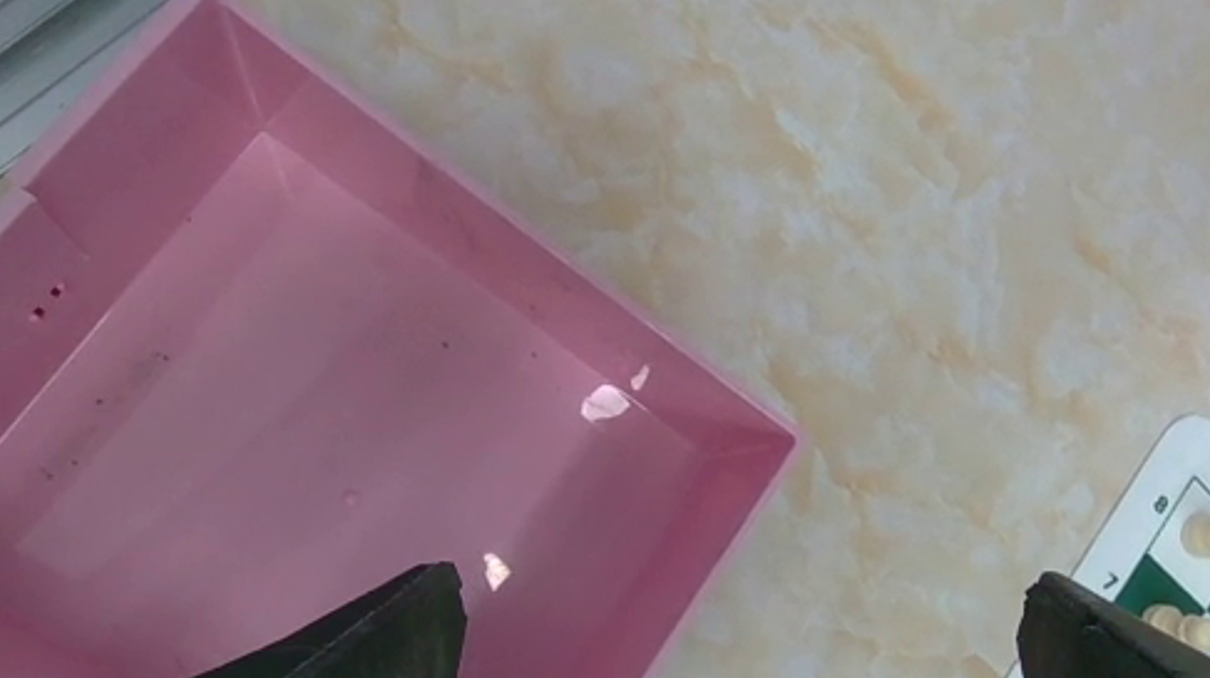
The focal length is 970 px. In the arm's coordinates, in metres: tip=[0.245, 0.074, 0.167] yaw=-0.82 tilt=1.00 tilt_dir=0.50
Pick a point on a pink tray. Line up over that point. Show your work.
Pink tray: pixel (249, 366)
Where the gripper would land: (560, 577)
Gap right in the image: about -0.088 m
Gap up in the image: about 0.059 m
Image right, in the arm's axes = (cos(yaw), sin(yaw)) = (cos(-0.82), sin(-0.82)) = (0.682, -0.731)
Image up, in the arm's axes = (-sin(yaw), cos(yaw)) = (0.731, 0.682)
Move = gap right * image right + gap up * image up = -0.088 * (0.682, -0.731) + 0.059 * (0.731, 0.682) = (-0.017, 0.105) m
Target = tip + move = (0.245, 0.074) + (-0.017, 0.105) = (0.228, 0.179) m
Distance to move = sqrt((-0.017)^2 + 0.105^2) = 0.106 m
Lined up before the move (within 0.02 m)? 0.106 >= 0.02, so no
